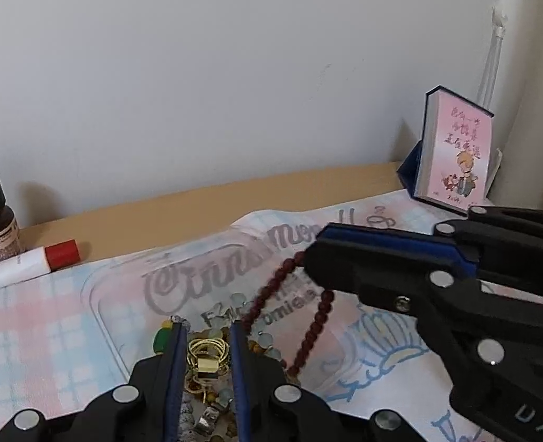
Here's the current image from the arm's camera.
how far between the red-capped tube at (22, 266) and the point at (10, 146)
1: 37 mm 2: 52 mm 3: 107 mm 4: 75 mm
3
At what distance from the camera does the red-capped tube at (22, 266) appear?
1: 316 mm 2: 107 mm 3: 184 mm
3
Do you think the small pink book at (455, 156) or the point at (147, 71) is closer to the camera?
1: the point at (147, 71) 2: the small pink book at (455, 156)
1
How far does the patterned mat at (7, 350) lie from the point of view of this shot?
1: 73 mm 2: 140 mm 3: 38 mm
2
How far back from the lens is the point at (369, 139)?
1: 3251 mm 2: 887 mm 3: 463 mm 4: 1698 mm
3
